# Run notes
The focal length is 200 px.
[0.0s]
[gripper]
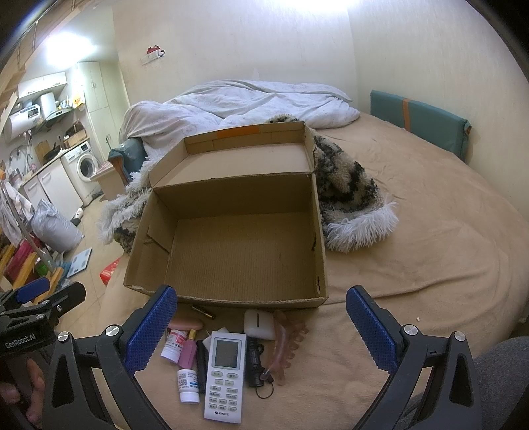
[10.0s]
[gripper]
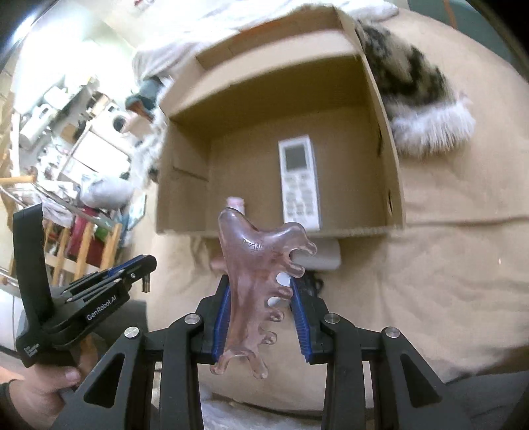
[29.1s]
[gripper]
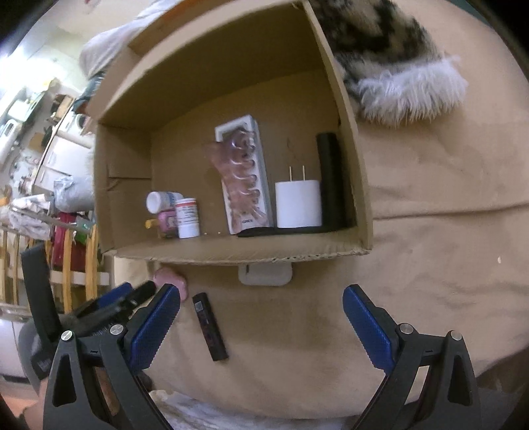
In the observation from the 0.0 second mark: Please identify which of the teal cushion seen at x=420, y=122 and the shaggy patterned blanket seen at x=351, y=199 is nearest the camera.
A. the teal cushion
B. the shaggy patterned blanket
B. the shaggy patterned blanket
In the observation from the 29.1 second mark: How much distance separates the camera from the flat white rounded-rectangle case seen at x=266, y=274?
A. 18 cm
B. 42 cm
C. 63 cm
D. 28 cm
A. 18 cm
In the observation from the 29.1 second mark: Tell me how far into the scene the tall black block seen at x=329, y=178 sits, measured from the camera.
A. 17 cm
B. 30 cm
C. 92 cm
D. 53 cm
A. 17 cm
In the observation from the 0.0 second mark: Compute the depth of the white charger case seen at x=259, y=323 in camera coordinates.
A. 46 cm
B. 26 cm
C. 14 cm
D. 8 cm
B. 26 cm
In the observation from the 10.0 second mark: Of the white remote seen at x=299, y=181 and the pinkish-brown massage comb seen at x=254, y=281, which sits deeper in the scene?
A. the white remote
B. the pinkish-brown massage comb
A. the white remote
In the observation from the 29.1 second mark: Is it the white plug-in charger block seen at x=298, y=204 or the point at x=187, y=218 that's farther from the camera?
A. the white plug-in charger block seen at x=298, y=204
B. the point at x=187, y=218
B. the point at x=187, y=218
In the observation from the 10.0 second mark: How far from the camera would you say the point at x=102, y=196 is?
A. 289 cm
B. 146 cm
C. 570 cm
B. 146 cm
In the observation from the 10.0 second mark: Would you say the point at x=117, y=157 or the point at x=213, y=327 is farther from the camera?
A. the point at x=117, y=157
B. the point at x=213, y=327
A. the point at x=117, y=157
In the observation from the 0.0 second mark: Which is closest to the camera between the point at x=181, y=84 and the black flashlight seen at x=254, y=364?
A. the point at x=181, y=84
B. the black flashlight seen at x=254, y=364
B. the black flashlight seen at x=254, y=364
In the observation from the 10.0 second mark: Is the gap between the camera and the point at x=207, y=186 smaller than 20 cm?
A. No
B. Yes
A. No
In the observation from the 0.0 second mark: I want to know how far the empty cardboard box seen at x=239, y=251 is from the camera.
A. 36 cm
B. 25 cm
A. 36 cm
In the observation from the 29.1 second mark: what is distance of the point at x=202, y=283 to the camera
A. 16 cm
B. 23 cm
B. 23 cm
